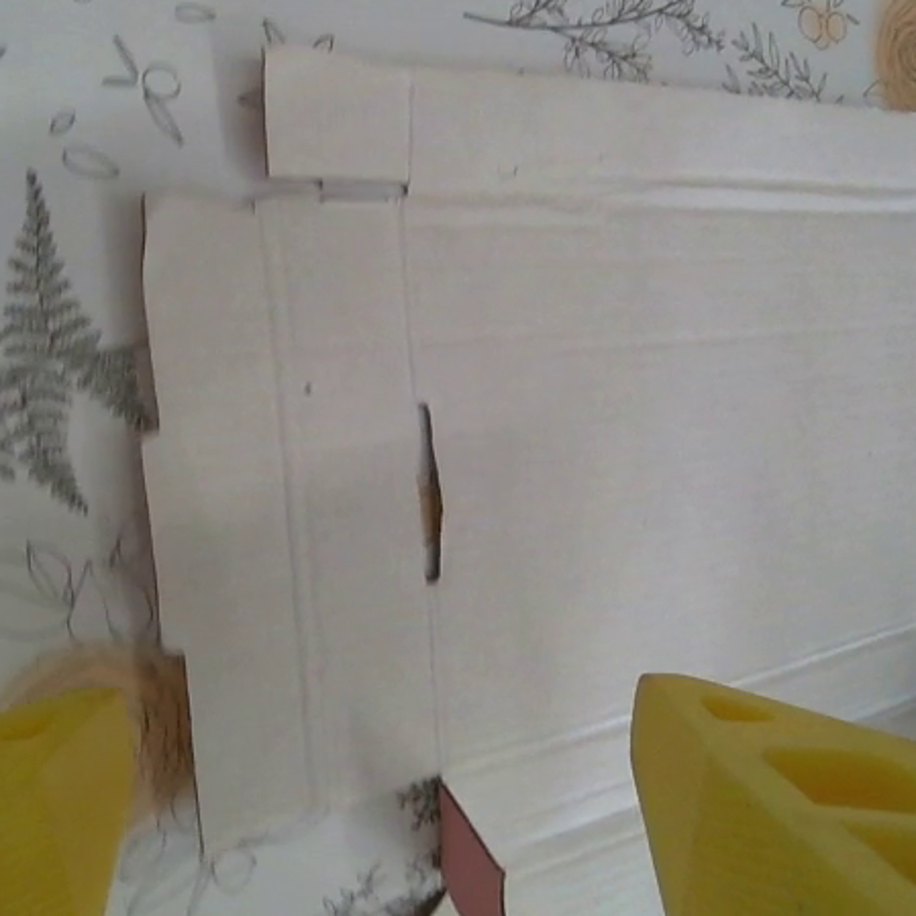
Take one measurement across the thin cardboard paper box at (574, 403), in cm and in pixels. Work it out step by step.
True span ≈ 18.8 cm
Edge pixels: (544, 850), (597, 84)
Span in pixels = √((597 - 544)² + (850 - 84)²) = 768 px
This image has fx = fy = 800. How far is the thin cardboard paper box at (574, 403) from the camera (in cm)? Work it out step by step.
Distance = focal length · true span / span in pixels = 800 · 18.8 / 768 = 19.6 cm
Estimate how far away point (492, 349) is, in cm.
18.2
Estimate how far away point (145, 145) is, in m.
0.149
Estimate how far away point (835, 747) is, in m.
0.071
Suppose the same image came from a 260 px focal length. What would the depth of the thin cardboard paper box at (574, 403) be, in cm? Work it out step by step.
Distance = focal length · true span / span in pixels = 260 · 18.8 / 768 = 6.4 cm
